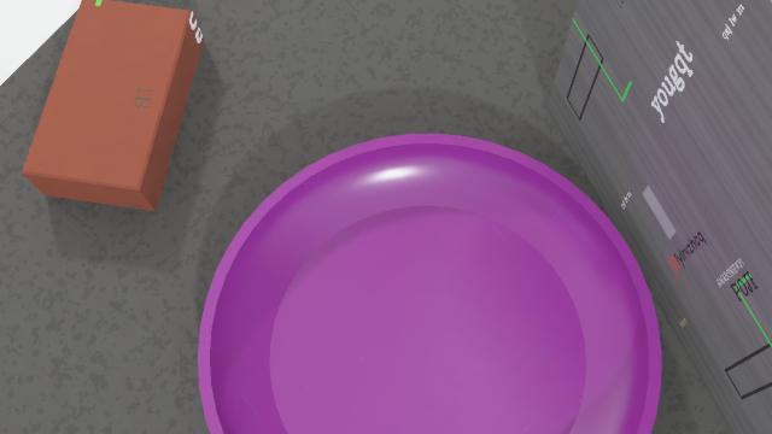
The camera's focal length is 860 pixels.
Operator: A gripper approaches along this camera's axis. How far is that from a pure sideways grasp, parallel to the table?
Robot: 69 deg.
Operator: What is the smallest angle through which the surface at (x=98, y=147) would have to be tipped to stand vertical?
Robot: 90 deg.
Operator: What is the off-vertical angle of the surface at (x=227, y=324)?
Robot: 38 deg.
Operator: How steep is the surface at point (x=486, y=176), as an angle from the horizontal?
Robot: 43 deg.
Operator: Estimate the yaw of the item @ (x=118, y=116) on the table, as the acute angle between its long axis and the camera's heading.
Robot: 14 deg.
